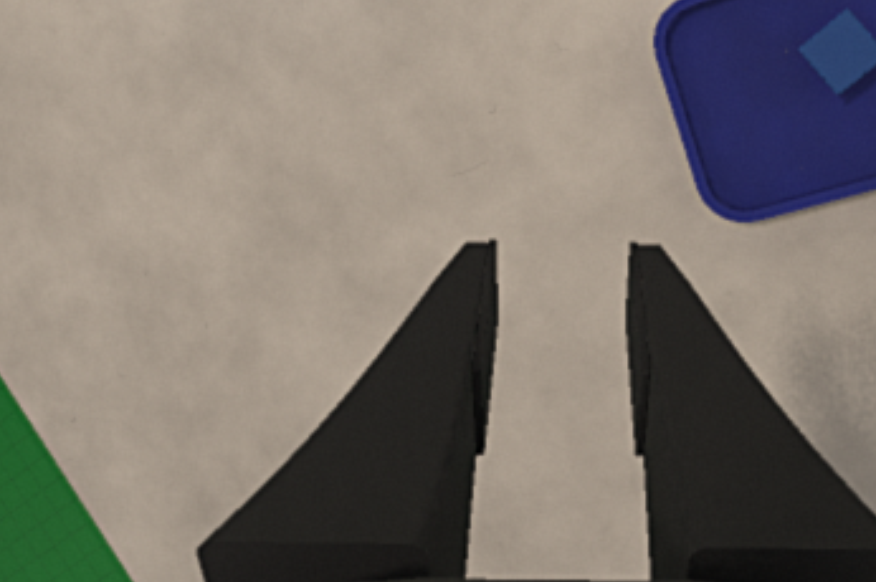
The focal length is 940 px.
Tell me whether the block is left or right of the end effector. Right
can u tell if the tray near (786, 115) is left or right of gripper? Right
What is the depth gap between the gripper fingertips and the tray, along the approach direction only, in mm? 256 mm
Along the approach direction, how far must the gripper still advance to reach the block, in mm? 239 mm
